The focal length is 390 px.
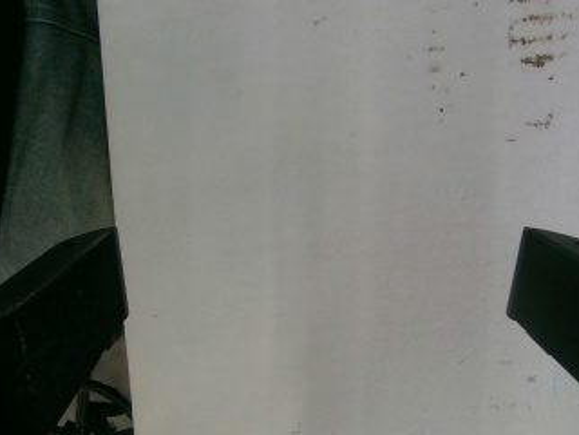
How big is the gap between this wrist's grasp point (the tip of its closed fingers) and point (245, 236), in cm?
11.6

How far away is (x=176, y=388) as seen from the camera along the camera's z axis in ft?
0.77

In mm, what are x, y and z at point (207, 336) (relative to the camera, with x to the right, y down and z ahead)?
(-48, 70, 230)

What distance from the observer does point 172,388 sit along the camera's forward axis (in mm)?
233

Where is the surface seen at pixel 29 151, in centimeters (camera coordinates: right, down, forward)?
(-20.8, -5.3, 30.8)

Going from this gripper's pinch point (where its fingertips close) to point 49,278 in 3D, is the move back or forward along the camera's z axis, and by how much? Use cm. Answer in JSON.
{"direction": "back", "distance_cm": 4.4}

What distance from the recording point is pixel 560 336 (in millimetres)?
84

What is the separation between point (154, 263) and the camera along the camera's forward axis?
0.23m

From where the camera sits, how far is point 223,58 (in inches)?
8.49

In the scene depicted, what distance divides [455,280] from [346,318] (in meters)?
0.07

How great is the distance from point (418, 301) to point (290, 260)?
7.7 cm

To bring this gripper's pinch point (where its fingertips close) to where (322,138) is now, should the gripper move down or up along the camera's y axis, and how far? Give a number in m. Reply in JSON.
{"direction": "up", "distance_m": 0.050}

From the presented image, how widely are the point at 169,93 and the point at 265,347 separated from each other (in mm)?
155

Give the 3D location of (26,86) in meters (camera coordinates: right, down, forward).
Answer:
(-0.209, -0.105, 0.305)

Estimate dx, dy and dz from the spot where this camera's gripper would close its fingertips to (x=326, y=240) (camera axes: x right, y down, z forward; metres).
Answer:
(0.015, 0.006, 0.111)

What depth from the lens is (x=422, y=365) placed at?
0.753 ft

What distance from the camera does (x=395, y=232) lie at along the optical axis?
0.730 feet

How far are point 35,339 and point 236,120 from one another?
0.17m

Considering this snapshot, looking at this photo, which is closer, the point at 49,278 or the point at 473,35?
the point at 49,278

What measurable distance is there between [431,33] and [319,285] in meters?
0.15

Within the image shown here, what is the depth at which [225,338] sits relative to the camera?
0.754ft

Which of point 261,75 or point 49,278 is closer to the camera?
point 49,278

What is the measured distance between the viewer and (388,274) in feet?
0.74

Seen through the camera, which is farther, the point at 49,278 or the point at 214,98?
the point at 214,98

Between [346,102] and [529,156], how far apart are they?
0.10 m
